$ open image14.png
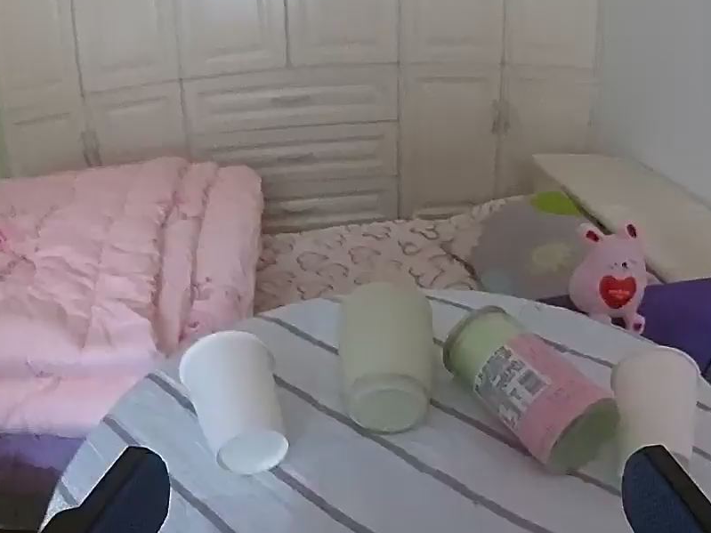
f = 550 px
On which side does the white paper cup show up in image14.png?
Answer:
Left
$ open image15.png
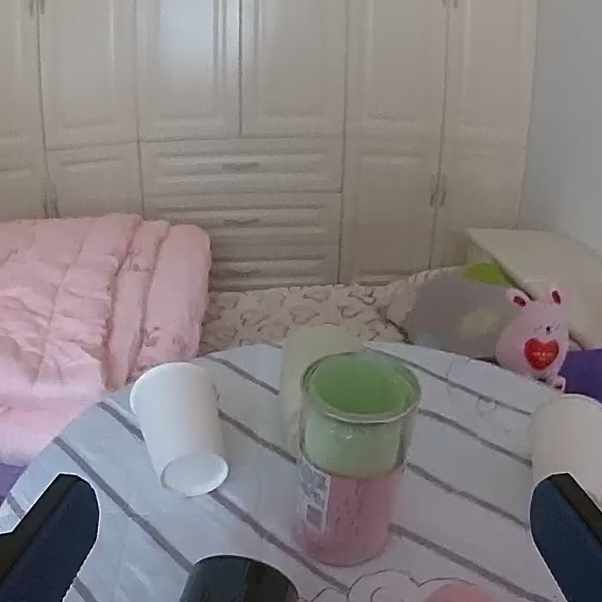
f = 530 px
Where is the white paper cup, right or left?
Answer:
Left
